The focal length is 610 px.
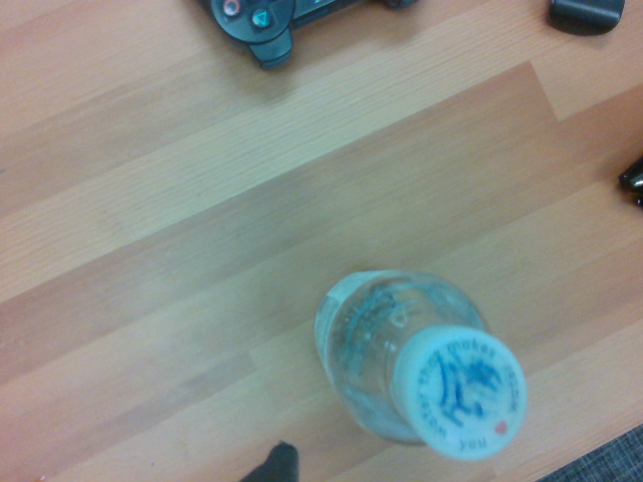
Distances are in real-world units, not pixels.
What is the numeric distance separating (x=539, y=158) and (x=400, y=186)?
0.296ft

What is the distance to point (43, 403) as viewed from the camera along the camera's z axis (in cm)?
34.9

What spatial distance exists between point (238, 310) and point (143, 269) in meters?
0.061

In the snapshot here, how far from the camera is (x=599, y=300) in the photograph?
0.382 m

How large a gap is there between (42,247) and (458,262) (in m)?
0.248

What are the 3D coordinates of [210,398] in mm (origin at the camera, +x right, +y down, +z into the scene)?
(-66, 95, 358)

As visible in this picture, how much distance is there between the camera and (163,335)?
0.359 m

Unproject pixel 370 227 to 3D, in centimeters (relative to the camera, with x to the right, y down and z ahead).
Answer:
(2.9, -0.5, 37.4)

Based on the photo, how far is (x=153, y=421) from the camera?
354mm

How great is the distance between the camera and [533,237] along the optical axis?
38.1 centimetres

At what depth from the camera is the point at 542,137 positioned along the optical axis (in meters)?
0.387

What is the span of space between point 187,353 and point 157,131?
136 millimetres

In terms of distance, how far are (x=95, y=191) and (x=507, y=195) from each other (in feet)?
0.825

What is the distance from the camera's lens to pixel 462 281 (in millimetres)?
376

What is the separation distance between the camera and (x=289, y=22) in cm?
33.6

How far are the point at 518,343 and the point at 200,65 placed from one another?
260 millimetres

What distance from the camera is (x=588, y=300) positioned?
38.1 cm

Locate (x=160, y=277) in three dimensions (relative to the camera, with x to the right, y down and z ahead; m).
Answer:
(-0.096, 0.025, 0.363)
